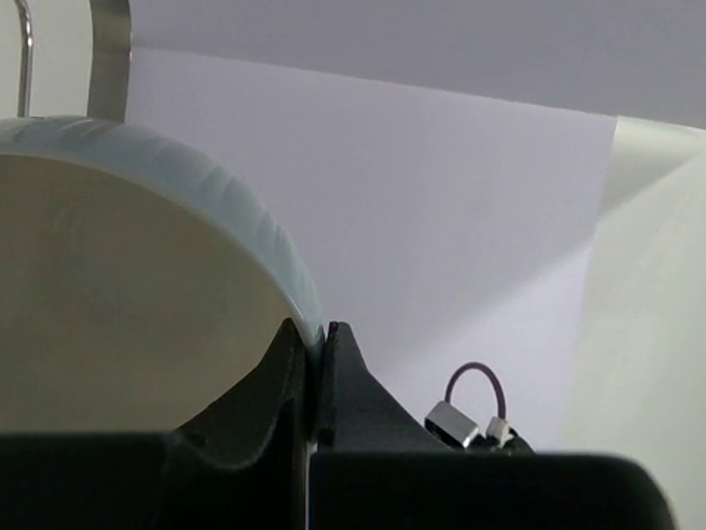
### Find the distance between the surface at (528, 180) and the camera. I need it in mm. Just the number.
1069

### Find the distance between the bowl seen at (67, 287) and the camera. I need it in mm. Just the number.
178

### Find the distance between the surface at (588, 21) and the camera. I need it in mm. Just the number.
608

### Find the distance between the surface at (268, 99) and the camera. I need it in mm. Just the number.
943

### Find the distance between the surface at (464, 384) and the camera. I need it in mm. Just the number.
1093

### Find the distance between the surface at (266, 139) and the camera. I need it in mm. Just the number.
951

### Please identify which of the surface at (262, 349) and the surface at (474, 74) is nearest the camera.
surface at (262, 349)

